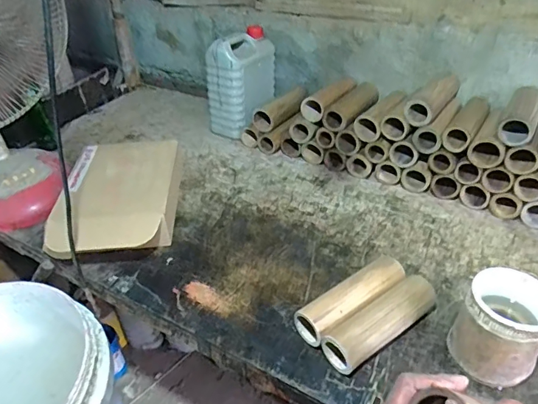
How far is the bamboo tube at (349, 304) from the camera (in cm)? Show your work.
Edges: (300, 335), (394, 258)
Real span ≈ 18.1 cm
Span in the image = √((394 - 300)² + (335 - 258)²) = 122 px
Focal length ≈ 450 px
Depth = focal length · real span / span in the image = 450 · 18.1 / 122 = 66.8 cm
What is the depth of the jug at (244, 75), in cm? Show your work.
Edges: (239, 32), (239, 139)
Real span ≈ 26.4 cm
Span in the image = 139 - 32 = 107 px
Depth = focal length · real span / span in the image = 450 · 26.4 / 107 = 111.0 cm
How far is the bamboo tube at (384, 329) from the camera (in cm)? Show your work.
Edges: (329, 362), (430, 283)
Real span ≈ 18.1 cm
Span in the image = √((430 - 329)² + (362 - 283)²) = 128 px
Depth = focal length · real span / span in the image = 450 · 18.1 / 128 = 63.6 cm
